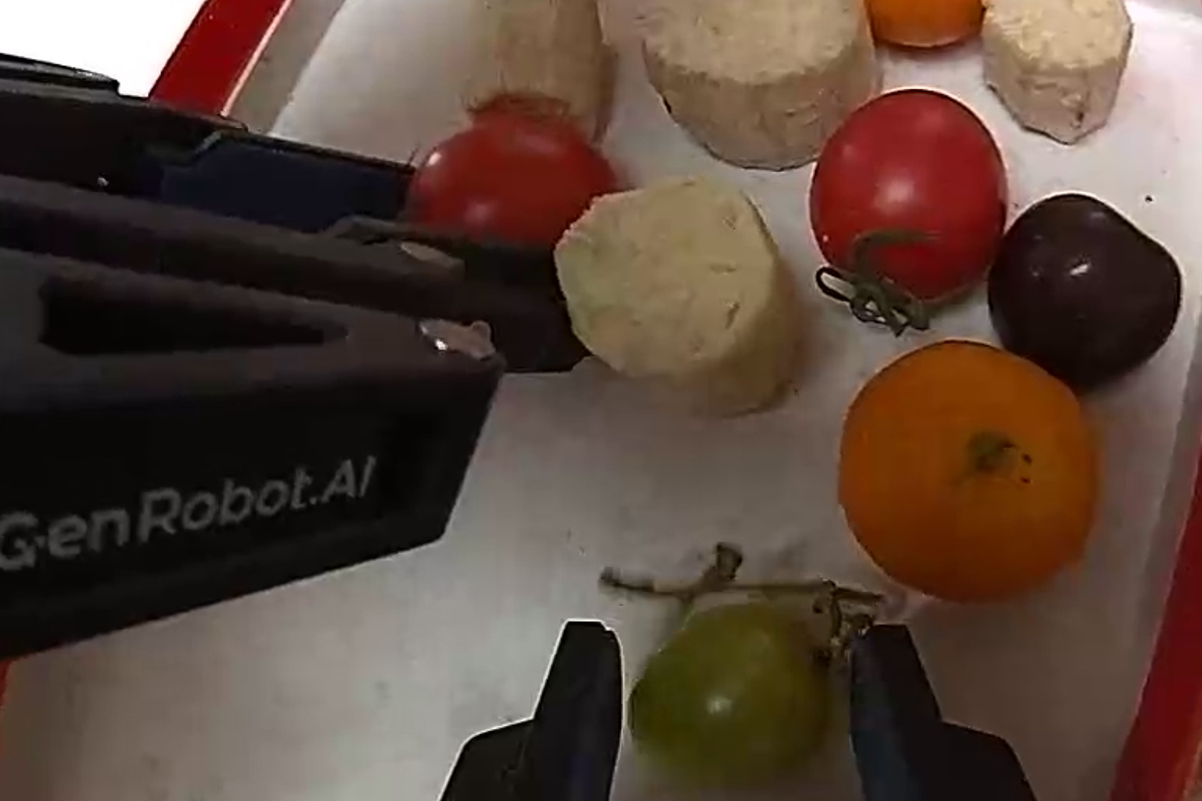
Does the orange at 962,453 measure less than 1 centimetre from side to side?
no
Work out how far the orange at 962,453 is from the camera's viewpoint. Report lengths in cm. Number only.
11.5
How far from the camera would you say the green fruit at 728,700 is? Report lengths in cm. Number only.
10.7
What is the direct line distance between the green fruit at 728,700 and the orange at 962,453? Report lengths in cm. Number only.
4.1
